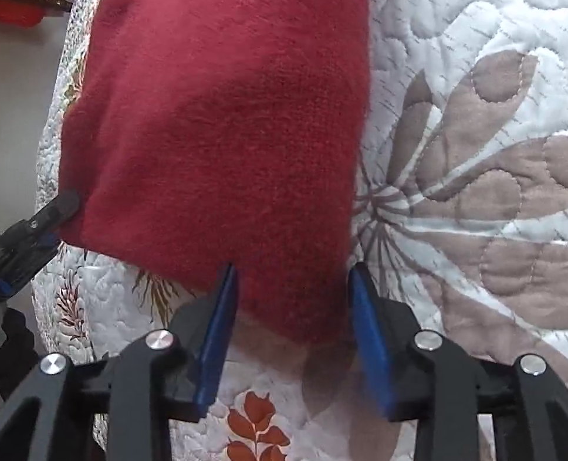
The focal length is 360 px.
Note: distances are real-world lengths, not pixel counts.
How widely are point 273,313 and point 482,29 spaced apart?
148mm

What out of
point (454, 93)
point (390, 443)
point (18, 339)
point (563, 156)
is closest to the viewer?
point (563, 156)

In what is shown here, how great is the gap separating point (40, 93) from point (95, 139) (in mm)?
2083

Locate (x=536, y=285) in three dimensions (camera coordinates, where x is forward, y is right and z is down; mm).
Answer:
(106, 91, 23)

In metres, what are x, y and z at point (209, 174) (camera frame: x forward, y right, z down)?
(0.148, -0.031, -0.023)

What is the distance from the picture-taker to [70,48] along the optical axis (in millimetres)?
537

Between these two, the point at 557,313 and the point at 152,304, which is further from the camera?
the point at 152,304

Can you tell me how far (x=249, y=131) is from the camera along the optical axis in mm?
136

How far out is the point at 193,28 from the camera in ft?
0.51

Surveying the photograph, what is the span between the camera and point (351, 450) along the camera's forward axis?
0.530 feet

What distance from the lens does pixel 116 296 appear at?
0.910 feet

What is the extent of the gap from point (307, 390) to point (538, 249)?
13.0 cm

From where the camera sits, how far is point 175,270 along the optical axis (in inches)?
6.77

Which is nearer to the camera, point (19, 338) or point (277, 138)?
point (277, 138)

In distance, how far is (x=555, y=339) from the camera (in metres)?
0.10

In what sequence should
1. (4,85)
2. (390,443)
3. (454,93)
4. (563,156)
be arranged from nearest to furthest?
(563,156) < (454,93) < (390,443) < (4,85)

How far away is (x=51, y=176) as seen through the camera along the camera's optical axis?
0.47 metres

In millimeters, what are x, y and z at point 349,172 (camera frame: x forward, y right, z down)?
(137, 25, -22)

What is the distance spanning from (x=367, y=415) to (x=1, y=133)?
2238 millimetres

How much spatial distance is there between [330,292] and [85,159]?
19.6 centimetres

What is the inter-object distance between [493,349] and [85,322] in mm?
397

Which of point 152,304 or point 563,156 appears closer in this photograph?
point 563,156

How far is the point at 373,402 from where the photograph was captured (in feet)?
0.50
